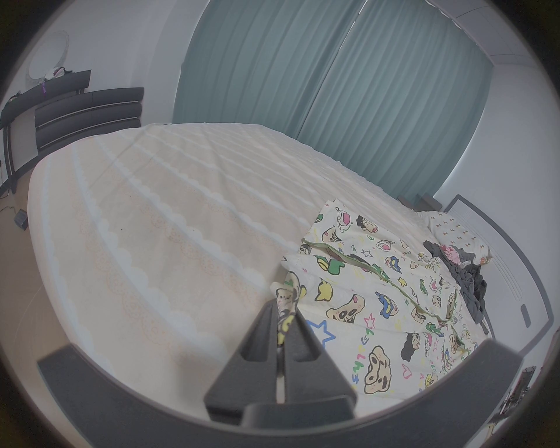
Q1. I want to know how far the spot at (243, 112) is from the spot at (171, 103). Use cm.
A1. 101.2 centimeters

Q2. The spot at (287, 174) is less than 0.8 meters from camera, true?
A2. yes

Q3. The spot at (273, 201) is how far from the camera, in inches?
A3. 11.4 inches

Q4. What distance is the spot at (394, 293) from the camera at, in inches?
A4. 7.0 inches

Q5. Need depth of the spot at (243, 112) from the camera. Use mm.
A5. 1336 millimeters

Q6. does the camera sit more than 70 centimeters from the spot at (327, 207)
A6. no

